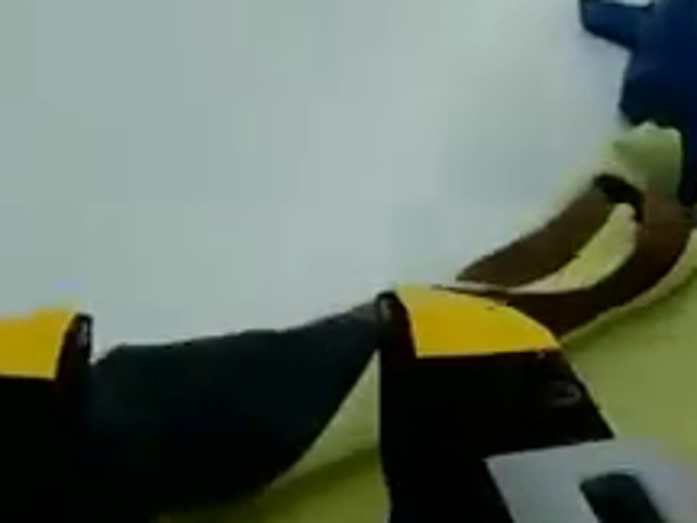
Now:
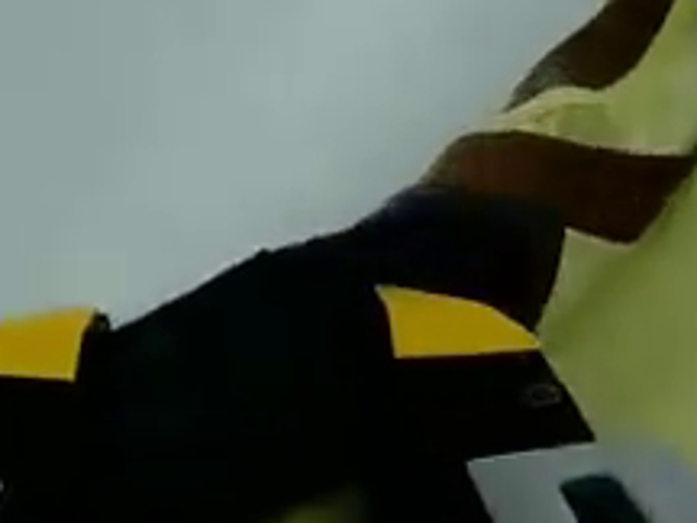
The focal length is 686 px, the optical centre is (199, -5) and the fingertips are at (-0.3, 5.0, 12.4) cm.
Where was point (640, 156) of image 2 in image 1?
[573, 292]
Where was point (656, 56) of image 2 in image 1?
[582, 261]
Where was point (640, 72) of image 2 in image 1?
[567, 270]
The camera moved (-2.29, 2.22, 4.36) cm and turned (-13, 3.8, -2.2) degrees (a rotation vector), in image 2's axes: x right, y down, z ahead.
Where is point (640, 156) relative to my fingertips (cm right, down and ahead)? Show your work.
Same point in image 1: (573, 292)
Lens distortion: too large to triangulate
Estimated depth: about 13.3 cm
Right of the camera: about 10.3 cm
Down from the camera: about 3.8 cm
From the fingertips = (right, down, depth) - fingertips = (10.3, 3.8, 13.3) - (-0.3, 5.0, 12.4) = (10.6, -1.2, 0.9) cm
If I closed now, would that point be between the fingertips? no
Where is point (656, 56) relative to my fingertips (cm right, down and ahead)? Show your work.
Same point in image 1: (582, 261)
Lens distortion: too large to triangulate
Estimated depth: about 15.4 cm
Right of the camera: about 12.3 cm
Down from the camera: about 1.6 cm
From the fingertips = (right, down, depth) - fingertips = (12.3, 1.6, 15.4) - (-0.3, 5.0, 12.4) = (12.6, -3.4, 3.0) cm
If I closed now, would that point be between the fingertips? no
